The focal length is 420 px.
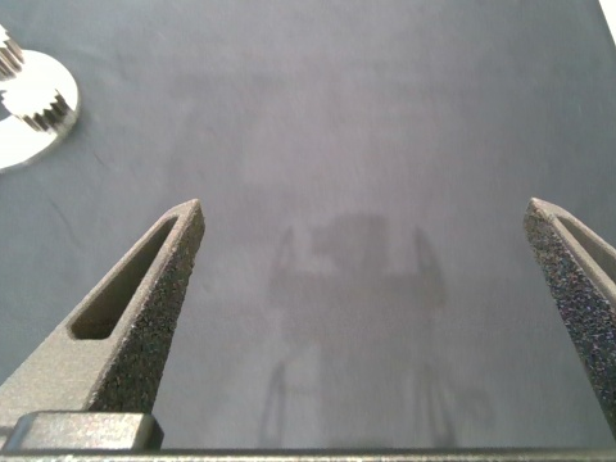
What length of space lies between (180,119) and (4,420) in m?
0.362

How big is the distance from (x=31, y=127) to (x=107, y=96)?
7.2 centimetres

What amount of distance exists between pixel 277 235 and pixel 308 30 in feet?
0.772

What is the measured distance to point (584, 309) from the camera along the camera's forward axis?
9.2 centimetres

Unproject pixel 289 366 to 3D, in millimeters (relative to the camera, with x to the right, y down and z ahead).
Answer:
(-13, 96, 297)

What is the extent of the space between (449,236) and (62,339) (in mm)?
300

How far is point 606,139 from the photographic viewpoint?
14.26 inches

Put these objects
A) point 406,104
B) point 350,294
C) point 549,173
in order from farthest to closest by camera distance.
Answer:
point 406,104 > point 549,173 > point 350,294

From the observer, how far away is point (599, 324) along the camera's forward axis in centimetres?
8.7

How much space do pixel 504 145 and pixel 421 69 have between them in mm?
112

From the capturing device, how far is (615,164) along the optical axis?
351mm

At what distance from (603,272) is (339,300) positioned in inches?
9.19

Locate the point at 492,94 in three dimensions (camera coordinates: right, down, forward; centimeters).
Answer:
(17.6, -13.1, 38.9)

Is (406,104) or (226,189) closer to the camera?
(226,189)

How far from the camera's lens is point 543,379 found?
0.929 feet

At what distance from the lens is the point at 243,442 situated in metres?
0.278

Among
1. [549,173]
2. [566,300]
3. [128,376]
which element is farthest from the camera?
[549,173]

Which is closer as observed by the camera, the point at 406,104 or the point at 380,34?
the point at 406,104

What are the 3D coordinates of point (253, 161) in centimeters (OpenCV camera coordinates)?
(-4.8, -6.2, 37.1)

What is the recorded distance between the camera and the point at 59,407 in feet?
0.218

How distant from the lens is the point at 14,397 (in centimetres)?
6.9

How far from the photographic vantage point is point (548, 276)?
0.362 feet

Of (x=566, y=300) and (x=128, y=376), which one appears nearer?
(x=128, y=376)
